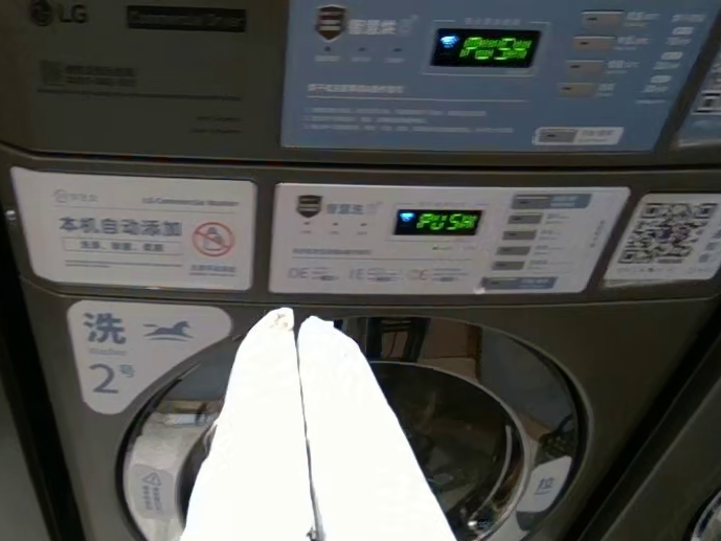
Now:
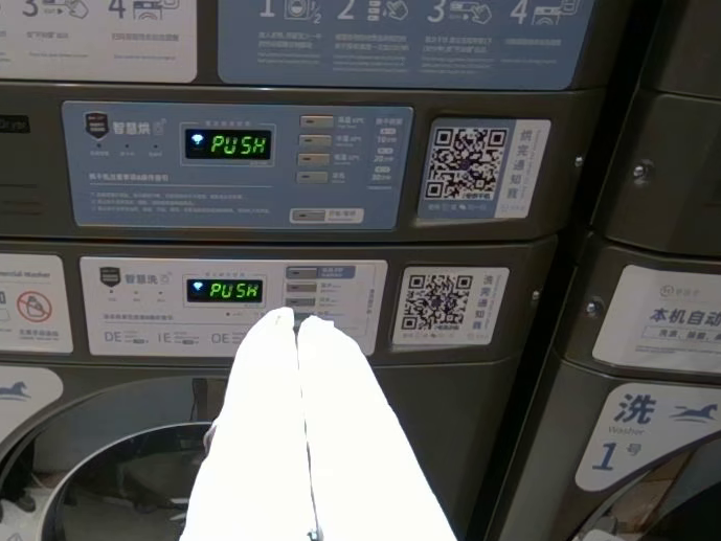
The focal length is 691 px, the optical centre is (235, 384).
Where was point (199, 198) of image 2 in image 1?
[434, 114]
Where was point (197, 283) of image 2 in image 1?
[407, 213]
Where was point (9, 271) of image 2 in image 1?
[191, 199]
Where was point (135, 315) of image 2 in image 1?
[329, 249]
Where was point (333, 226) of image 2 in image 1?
[581, 148]
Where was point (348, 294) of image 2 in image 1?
[575, 226]
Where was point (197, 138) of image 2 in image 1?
[448, 40]
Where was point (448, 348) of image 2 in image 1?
[663, 284]
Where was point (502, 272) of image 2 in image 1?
out of view
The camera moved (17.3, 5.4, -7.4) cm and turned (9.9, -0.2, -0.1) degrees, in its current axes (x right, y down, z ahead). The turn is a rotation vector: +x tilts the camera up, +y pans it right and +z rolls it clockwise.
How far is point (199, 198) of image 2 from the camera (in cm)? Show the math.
In image 1: (434, 114)
Lens distortion: small
Corrected for the turn = (434, 114) rotated by (-9.9, 0.2, 0.1) degrees = (427, 244)
Shift in x = 427 − 199 = 228 px
Pixels from centre = 427 − 235 = 192 px
Depth = (focal length × move right − pixels from centre × move ahead) / shift = (691 × 17.3 − 192 × (-7.4)) / 228 = (11954.3 − (-1420.8)) / 228 = 13375.1 / 228 = 58.7 cm
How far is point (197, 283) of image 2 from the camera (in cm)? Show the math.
In image 1: (407, 213)
Lens distortion: small
Corrected for the turn = (407, 213) rotated by (-9.9, 0.2, 0.1) degrees = (405, 336)
Shift in x = 405 − 197 = 208 px
Pixels from centre = 405 − 235 = 170 px
Depth = (focal length × move right − pixels from centre × move ahead) / shift = (691 × 17.3 − 170 × (-7.4)) / 208 = (11954.3 − (-1258)) / 208 = 13212.3 / 208 = 63.5 cm
